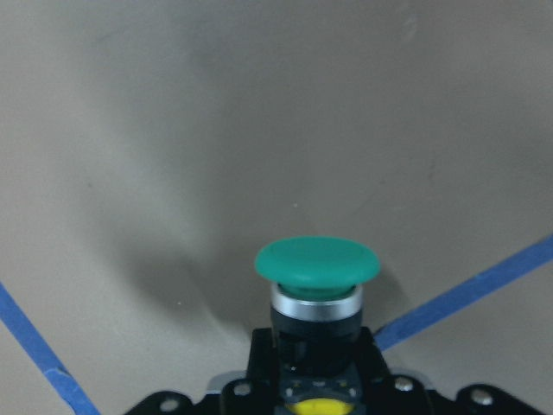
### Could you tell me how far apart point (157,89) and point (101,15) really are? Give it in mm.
Best guess: 31 millimetres.

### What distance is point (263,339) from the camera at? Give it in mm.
147 millimetres from the camera.

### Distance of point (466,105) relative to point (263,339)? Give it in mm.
Just about 114 millimetres.

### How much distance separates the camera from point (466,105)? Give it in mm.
Somewhere near 148 millimetres.

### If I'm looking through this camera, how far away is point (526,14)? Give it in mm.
Looks like 142 millimetres.

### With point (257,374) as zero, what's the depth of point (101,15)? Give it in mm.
About 20 millimetres further away.

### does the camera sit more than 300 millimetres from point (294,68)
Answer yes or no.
no

